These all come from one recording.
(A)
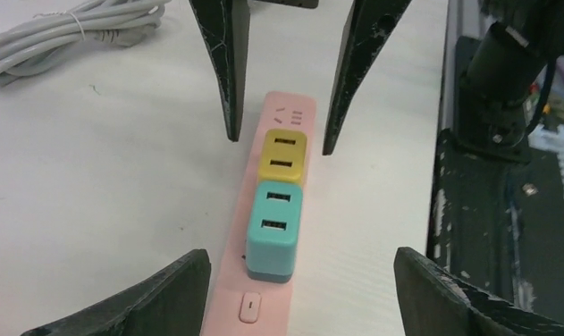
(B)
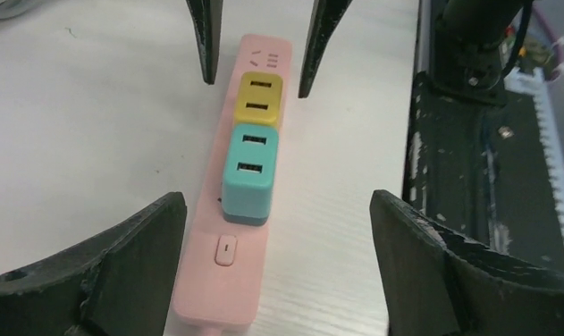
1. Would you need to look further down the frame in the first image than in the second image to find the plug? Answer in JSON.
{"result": "yes"}
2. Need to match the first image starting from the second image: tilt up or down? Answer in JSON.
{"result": "up"}
